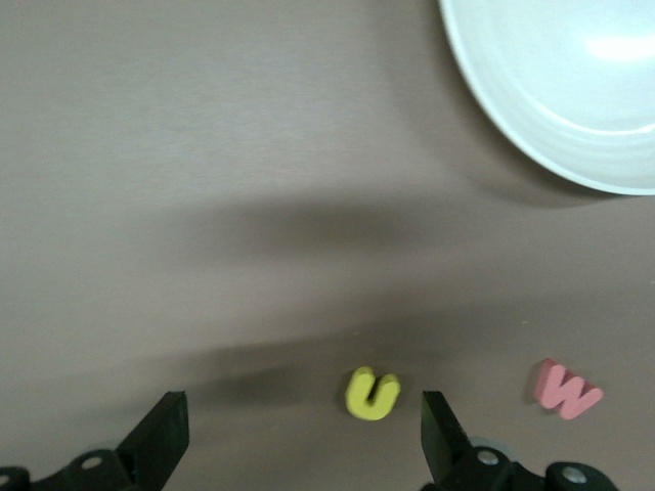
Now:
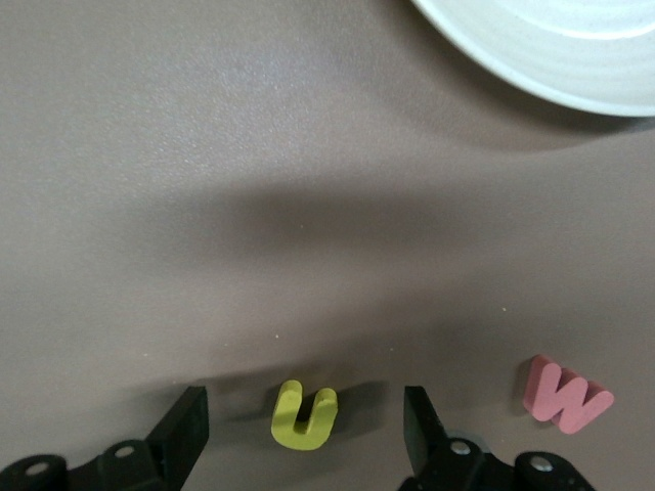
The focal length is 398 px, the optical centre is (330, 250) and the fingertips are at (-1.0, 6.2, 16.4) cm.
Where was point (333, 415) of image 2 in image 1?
[394, 395]
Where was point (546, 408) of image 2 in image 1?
[551, 399]
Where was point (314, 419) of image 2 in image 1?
[381, 397]
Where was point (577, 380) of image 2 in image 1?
[576, 378]
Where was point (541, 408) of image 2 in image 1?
[548, 399]
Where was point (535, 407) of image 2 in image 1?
[543, 398]
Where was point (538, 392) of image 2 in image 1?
[546, 387]
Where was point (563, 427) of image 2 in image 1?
[563, 414]
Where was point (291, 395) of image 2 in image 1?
[364, 377]
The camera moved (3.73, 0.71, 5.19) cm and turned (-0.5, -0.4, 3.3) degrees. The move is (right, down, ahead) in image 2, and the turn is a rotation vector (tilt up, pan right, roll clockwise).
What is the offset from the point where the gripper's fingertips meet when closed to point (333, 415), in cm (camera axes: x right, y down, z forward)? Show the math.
Match in image 1: (394, 395)
Lens distortion: small
With the camera's turn undone = (394, 395) rotated by (0.5, 0.4, -3.3) degrees = (405, 387)
Parallax in x = 405 - 333 = 72 px
Pixels from centre = 405 - 330 = 75 px
Depth = (focal length * move right - pixels from centre * move ahead) / parallax = (398 * 3.73 - 75 * 5.19) / 72 = (1484.54 - 389.25) / 72 = 1095.29 / 72 = 15.2 cm
Right of the camera = (x - centre x) * depth / focal length = (333 - 330) * 15.2 / 398 = 0.1 cm
Down from the camera = (y - centre y) * depth / focal length = (415 - 250) * 15.2 / 398 = 6.3 cm
From the fingertips = (right, down, depth) - fingertips = (0.1, 6.3, 15.2) - (-1.0, 6.2, 16.4) = (1.1, 0.1, -1.2) cm
Between the fingers? yes
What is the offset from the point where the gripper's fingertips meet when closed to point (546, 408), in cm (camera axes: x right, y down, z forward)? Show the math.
Match in image 1: (551, 399)
Lens distortion: small
With the camera's turn undone = (551, 399) rotated by (0.5, 0.4, -3.3) degrees = (562, 383)
Parallax in y = 383 - 408 = -25 px
Pixels from centre = 383 - 250 = 133 px
Depth = (focal length * move down - pixels from centre * move ahead) / parallax = (398 * 0.71 - 133 * 5.19) / (-25) = (282.58 - 690.27) / (-25) = -407.69 / (-25) = 16.3 cm
Right of the camera = (x - centre x) * depth / focal length = (546 - 330) * 16.3 / 398 = 8.8 cm
Down from the camera = (y - centre y) * depth / focal length = (408 - 250) * 16.3 / 398 = 6.5 cm
From the fingertips = (right, down, depth) - fingertips = (8.8, 6.5, 16.3) - (-1.0, 6.2, 16.4) = (9.8, 0.3, -0.1) cm
Between the fingers? no
